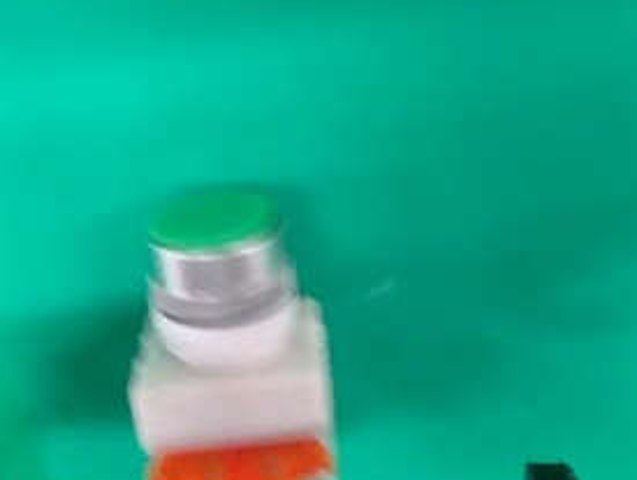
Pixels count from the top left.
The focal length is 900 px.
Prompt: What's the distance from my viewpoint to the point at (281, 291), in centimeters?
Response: About 17.5 cm.

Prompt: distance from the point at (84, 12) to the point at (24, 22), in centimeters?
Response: Around 1.2 cm, point to point.

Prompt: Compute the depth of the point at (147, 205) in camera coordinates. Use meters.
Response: Roughly 0.189 m.

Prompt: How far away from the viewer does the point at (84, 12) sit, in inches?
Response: It's 6.7 in away.

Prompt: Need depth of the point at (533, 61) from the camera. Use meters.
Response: It's 0.178 m away.

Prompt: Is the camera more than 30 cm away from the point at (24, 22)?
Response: No.

